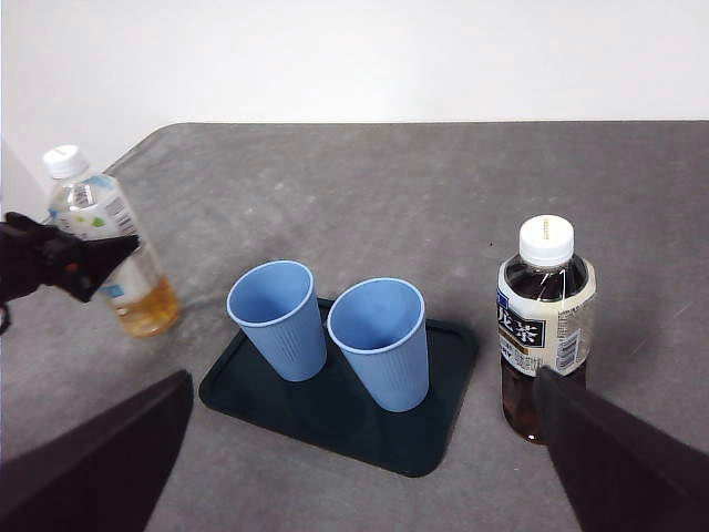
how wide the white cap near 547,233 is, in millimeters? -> 30 mm
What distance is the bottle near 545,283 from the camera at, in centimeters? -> 30.6 cm
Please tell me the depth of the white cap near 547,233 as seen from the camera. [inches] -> 11.8 in
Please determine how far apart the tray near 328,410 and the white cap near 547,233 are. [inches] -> 11.0 in
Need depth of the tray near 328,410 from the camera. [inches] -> 18.9 in
